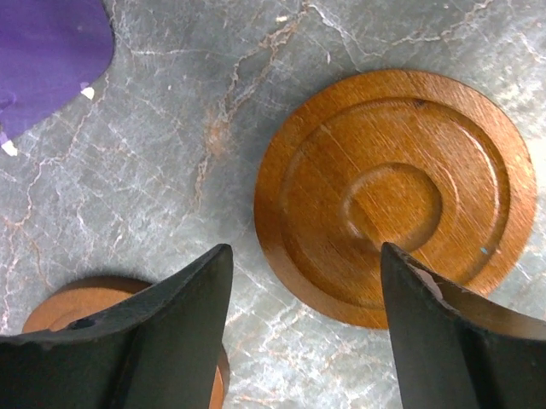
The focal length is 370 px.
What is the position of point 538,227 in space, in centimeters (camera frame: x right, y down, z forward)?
(11.0, 1.0, 14.2)

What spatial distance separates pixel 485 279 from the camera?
0.143 m

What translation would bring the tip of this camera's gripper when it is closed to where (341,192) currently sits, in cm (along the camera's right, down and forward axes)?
(1.4, -2.4, -0.4)

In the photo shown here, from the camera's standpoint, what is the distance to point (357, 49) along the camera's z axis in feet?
0.436

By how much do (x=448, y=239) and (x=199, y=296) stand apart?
9.9 centimetres

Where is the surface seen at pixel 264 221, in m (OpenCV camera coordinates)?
(-0.003, 0.007, 0.153)

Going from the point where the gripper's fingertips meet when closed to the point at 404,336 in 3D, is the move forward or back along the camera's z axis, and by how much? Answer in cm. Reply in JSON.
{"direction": "back", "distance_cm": 4.1}

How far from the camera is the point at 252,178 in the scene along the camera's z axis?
0.158 m

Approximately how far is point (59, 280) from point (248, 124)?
0.130 metres

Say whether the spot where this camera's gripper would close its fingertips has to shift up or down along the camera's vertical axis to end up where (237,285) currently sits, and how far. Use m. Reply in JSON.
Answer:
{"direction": "down", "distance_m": 0.019}

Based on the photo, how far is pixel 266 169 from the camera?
0.144m

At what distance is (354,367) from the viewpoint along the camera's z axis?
18.4cm

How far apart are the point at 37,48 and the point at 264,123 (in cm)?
7.7

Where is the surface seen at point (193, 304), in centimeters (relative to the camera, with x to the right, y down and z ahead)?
(-2.1, 2.7, 10.1)

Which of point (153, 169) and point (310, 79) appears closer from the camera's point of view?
point (310, 79)

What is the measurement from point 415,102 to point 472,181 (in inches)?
1.47

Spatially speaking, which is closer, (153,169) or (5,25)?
(5,25)

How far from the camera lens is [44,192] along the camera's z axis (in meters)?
0.180

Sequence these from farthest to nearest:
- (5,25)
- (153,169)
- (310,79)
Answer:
(153,169), (310,79), (5,25)

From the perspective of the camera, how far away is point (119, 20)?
14.6cm

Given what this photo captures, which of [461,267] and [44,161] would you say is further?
[44,161]

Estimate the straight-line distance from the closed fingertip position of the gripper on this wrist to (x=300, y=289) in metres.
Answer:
0.022

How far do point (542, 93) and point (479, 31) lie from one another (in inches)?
1.30

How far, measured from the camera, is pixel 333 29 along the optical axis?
132mm

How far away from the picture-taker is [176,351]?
0.089 meters

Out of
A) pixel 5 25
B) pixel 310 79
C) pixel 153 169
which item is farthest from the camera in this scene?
pixel 153 169

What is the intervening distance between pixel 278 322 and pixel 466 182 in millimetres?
109
